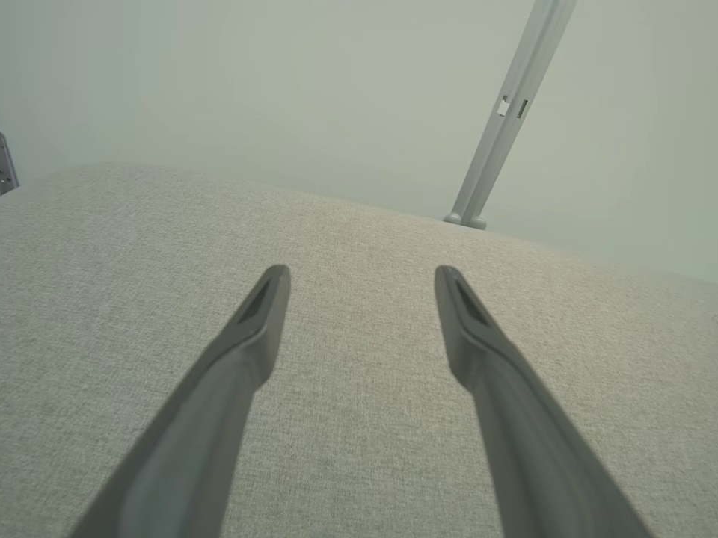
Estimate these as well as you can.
The distance from the camera to pixel 666,114 comes out to 680 millimeters.
The image puts pixel 235,278 at a depth of 279 millimeters.
The camera is separated from pixel 601,92 by 658 millimeters.
By my estimate, pixel 505,353 is 80 millimeters from the camera.
Between pixel 94,300 and pixel 323,161, the lens is nearest to pixel 94,300.
